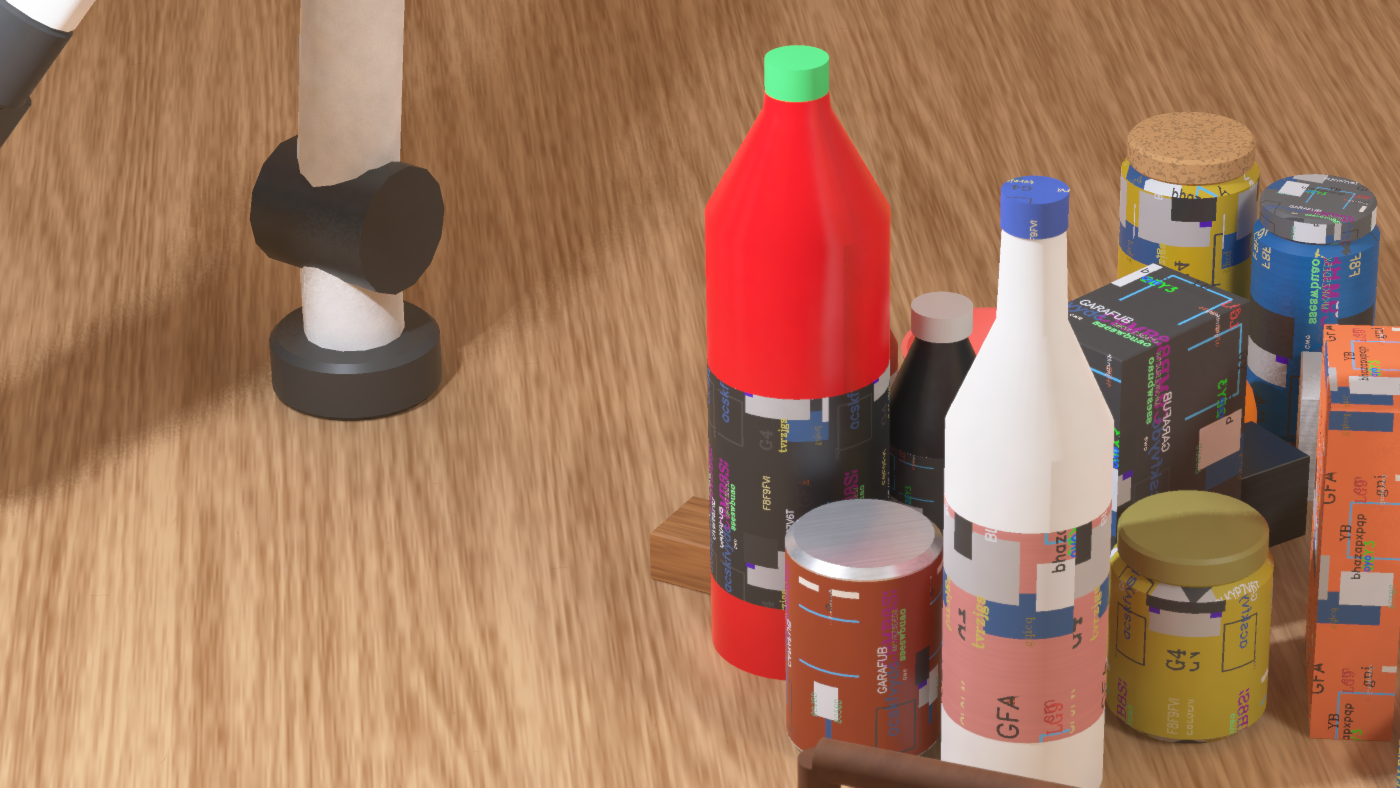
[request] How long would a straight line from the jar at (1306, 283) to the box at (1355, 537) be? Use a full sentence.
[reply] From the jar at (1306, 283) to the box at (1355, 537) it is 0.30 m.
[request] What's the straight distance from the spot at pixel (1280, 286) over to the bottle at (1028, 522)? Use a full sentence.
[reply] The actual distance between the spot at pixel (1280, 286) and the bottle at (1028, 522) is close to 0.40 m.
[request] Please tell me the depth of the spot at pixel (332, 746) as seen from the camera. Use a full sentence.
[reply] The spot at pixel (332, 746) is at a depth of 1.99 m.
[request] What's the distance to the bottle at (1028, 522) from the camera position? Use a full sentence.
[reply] The z-distance from the camera to the bottle at (1028, 522) is 1.85 m.
